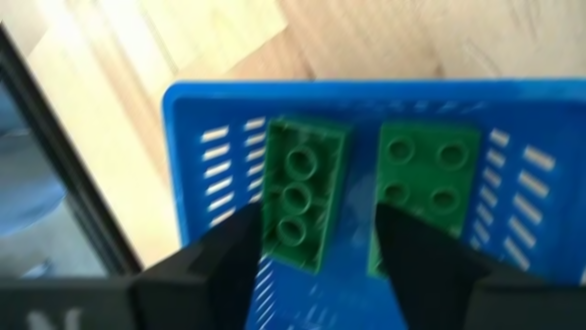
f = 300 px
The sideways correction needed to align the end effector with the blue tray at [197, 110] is 4 centimetres to the left.
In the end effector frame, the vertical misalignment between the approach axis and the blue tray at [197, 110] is 4 centimetres up.
